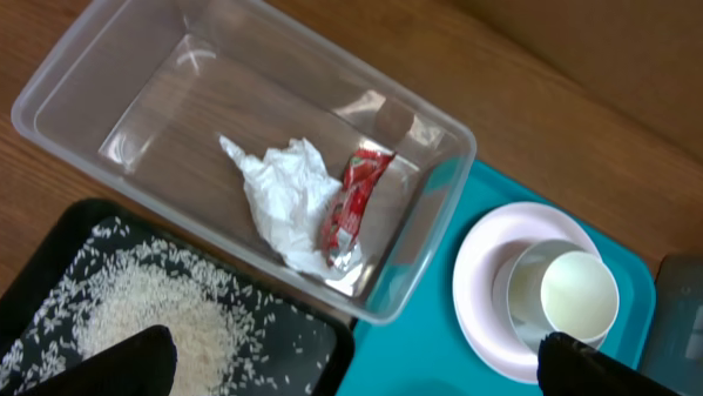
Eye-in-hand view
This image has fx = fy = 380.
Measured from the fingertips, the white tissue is 265 millimeters away.
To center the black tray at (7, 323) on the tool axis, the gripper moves 293 millimeters left and 149 millimeters down.
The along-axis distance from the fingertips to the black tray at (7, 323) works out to 171 millimeters.
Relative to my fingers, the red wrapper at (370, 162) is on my right.
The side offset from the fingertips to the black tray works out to 293 millimeters left.
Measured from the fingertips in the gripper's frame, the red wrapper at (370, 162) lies 12 millimeters right, 55 millimeters down and 308 millimeters forward.
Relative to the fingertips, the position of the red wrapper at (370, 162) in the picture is higher.
